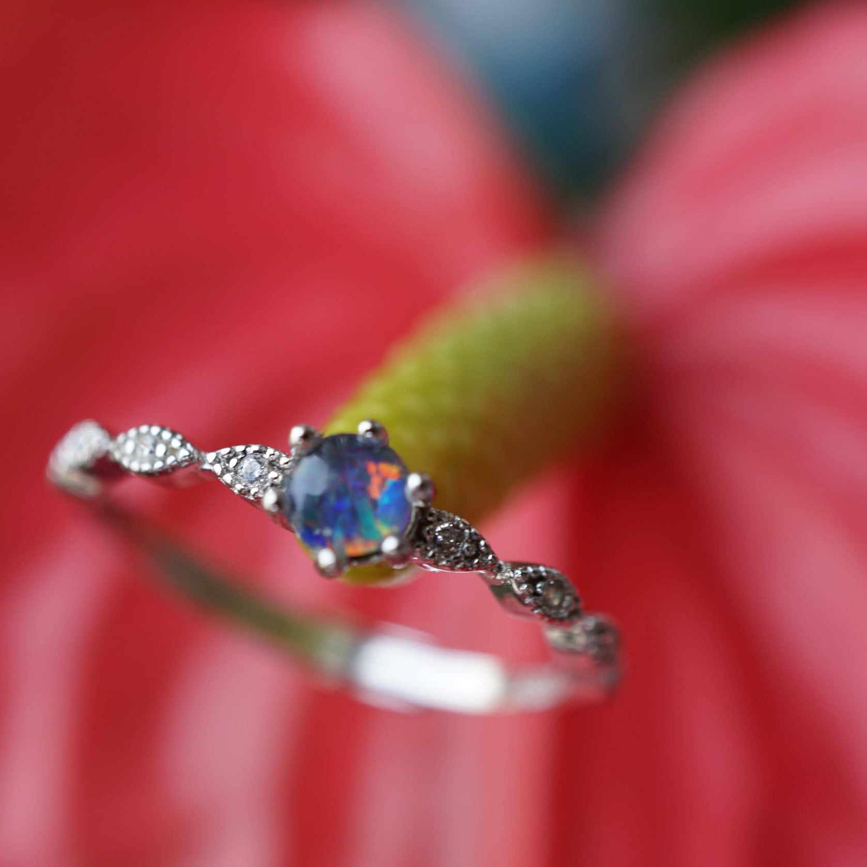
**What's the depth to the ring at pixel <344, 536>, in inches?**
2.2 in

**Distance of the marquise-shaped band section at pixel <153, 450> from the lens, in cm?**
5.8 cm

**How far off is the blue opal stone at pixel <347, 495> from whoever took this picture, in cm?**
5.5 cm

